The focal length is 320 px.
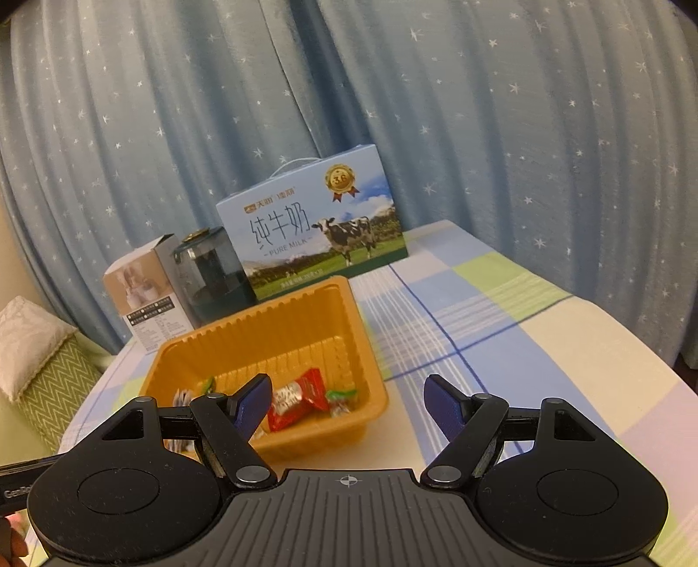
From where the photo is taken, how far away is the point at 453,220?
28.26 inches

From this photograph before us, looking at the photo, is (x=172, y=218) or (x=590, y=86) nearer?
(x=590, y=86)

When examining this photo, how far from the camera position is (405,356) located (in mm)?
351

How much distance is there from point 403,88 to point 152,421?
28.86 inches

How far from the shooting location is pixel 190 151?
718 millimetres

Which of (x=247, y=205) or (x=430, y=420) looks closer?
(x=430, y=420)

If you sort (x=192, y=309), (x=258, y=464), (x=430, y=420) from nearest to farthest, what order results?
1. (x=258, y=464)
2. (x=430, y=420)
3. (x=192, y=309)

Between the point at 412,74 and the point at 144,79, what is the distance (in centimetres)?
71.4

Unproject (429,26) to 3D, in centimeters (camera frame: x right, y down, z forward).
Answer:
(17.2, -58.6, 49.4)

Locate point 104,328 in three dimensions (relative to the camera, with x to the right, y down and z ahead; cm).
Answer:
(-108.3, 11.7, 115.6)

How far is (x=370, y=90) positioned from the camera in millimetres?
569

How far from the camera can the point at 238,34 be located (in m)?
0.490

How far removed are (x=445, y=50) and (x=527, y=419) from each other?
0.731 metres

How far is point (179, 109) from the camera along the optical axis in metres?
0.647

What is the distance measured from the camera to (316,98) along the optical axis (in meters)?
0.589

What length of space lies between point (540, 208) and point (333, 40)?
60.1 cm

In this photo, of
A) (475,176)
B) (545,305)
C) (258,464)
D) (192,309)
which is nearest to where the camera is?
(258,464)

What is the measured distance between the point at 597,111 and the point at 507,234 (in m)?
0.435

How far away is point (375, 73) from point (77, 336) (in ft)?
4.650

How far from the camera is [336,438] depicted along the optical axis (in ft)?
0.826

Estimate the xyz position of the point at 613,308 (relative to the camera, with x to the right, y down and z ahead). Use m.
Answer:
(0.868, 0.020, 0.809)

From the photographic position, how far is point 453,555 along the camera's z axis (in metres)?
0.036

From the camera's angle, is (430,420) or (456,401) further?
(430,420)
